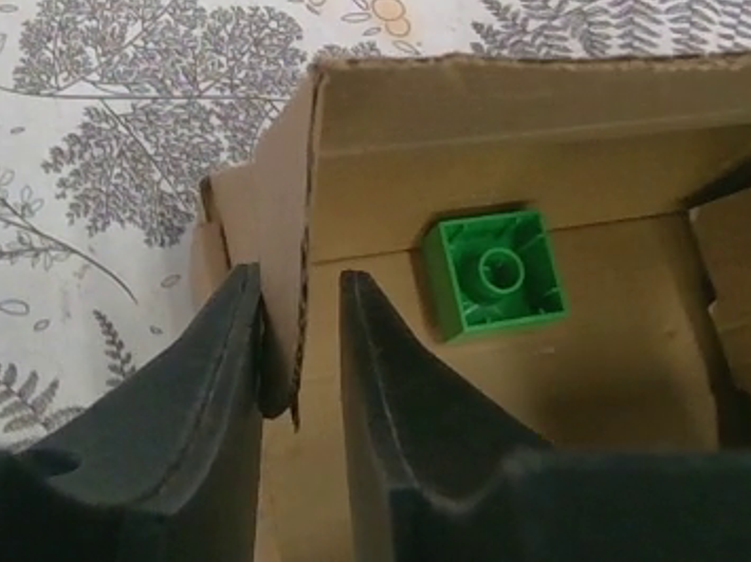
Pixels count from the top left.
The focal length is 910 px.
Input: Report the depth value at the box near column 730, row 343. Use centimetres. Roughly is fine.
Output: Measured from the camera, the box near column 730, row 343 is 27 cm away.
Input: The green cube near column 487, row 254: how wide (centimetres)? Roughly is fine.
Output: The true width of the green cube near column 487, row 254 is 4 cm.
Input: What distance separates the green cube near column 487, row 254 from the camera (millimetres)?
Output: The estimated depth of the green cube near column 487, row 254 from the camera is 257 mm.
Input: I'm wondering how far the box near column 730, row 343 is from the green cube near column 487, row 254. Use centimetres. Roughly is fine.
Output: The actual distance between the green cube near column 487, row 254 and the box near column 730, row 343 is close to 8 cm.
